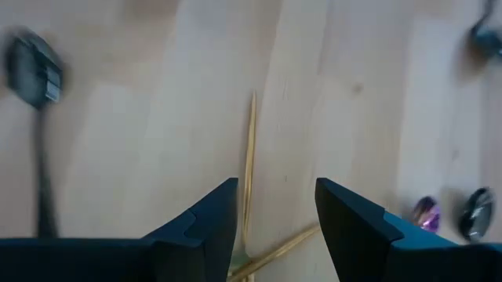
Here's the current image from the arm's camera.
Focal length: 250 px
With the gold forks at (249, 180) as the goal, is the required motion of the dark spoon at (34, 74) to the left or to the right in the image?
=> right
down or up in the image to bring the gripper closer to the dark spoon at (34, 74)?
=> up
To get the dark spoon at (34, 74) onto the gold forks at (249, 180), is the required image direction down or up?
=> down
